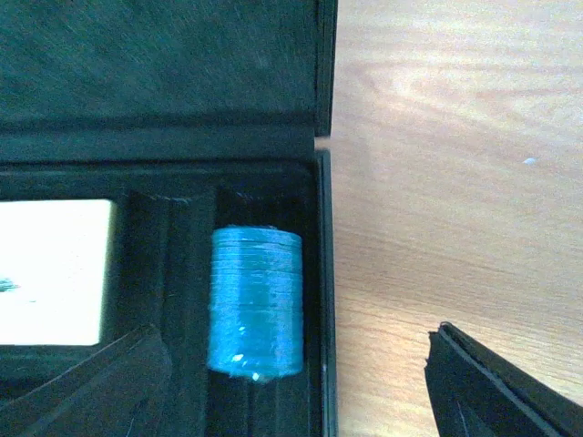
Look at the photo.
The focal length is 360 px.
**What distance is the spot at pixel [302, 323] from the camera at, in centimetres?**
15.3 cm

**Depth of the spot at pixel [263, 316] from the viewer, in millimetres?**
138 mm

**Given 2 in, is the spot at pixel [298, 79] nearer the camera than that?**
No

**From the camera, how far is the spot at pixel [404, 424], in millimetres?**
161 mm

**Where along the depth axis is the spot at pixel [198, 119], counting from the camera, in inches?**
6.2 in

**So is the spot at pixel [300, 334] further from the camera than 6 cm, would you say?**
Yes

